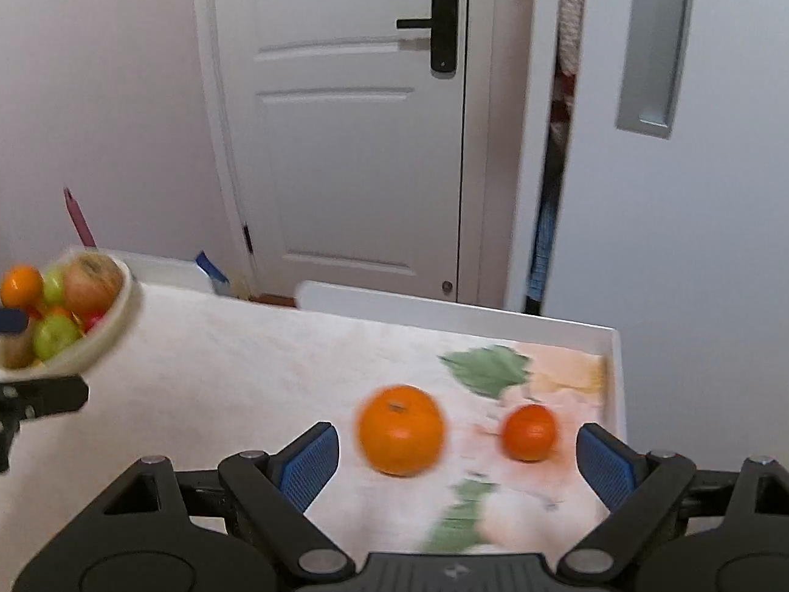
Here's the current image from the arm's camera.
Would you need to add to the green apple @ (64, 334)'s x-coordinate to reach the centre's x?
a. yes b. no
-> a
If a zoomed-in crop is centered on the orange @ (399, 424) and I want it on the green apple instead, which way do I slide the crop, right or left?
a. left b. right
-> a
